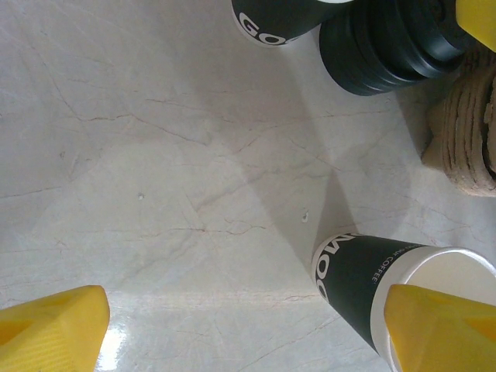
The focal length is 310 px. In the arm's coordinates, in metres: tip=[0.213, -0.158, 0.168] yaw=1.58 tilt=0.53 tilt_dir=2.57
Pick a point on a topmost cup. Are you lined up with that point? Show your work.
Topmost cup: at (269, 22)
Spot straight below the gripper: (185, 230)
Gap right in the image ≈ 0.050 m
Gap up in the image ≈ 0.143 m
Image right, in the arm's axes = (cos(yaw), sin(yaw)) = (cos(1.58), sin(1.58)) = (-0.009, 1.000)
Image up, in the arm's axes = (-sin(yaw), cos(yaw)) = (-1.000, -0.009)
Move = gap right × image right + gap up × image up = 0.050 × (-0.009, 1.000) + 0.143 × (-1.000, -0.009) = (-0.143, 0.049) m
Target = tip + move = (0.213, -0.158) + (-0.143, 0.049) = (0.070, -0.109) m
Length of the move = √((-0.143)² + 0.049²) = 0.151 m
Lined up (within 0.02 m)? 0.151 ≥ 0.02, so no
